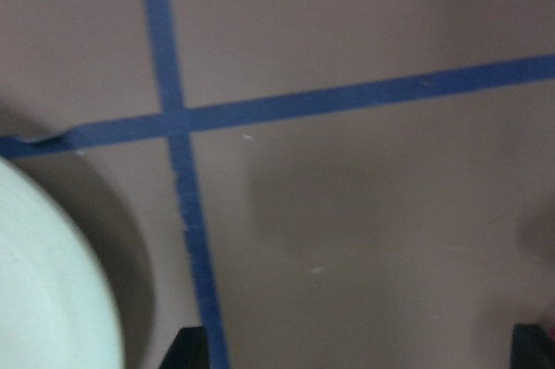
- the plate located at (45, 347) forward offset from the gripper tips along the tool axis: 0.055 m
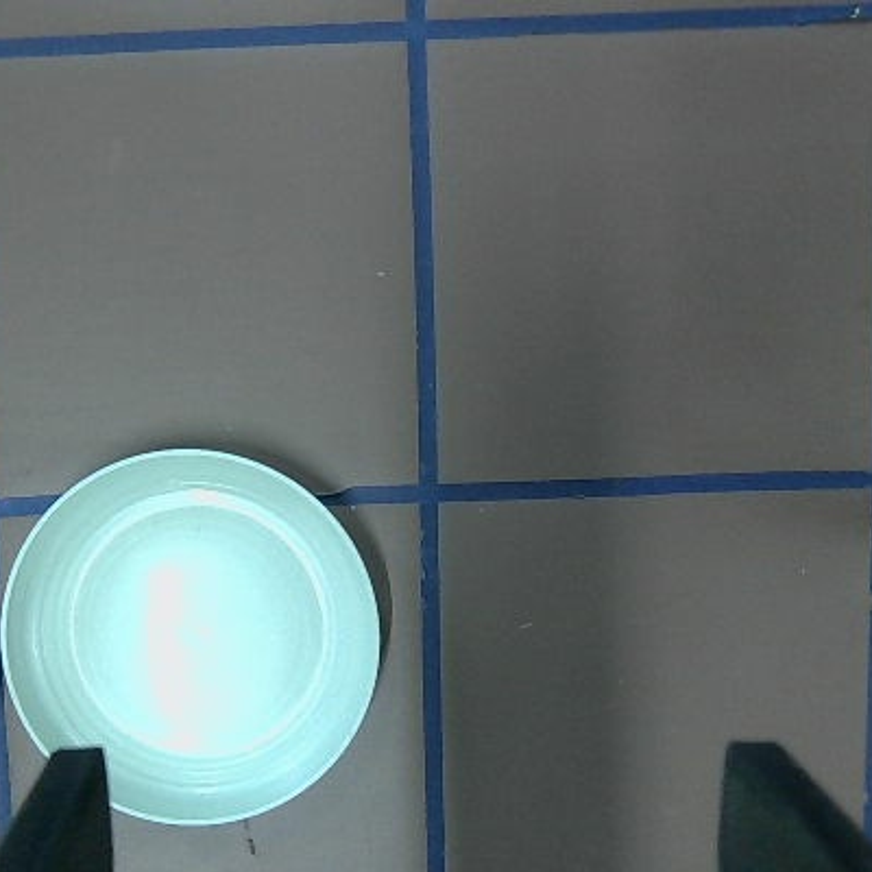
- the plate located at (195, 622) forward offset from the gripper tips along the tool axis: 0.373 m
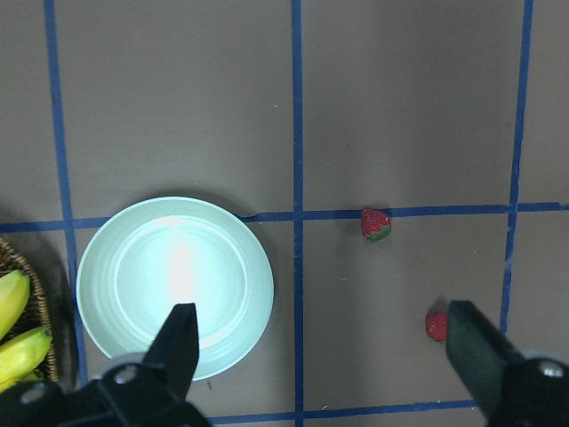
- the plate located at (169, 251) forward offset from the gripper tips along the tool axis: 0.267 m
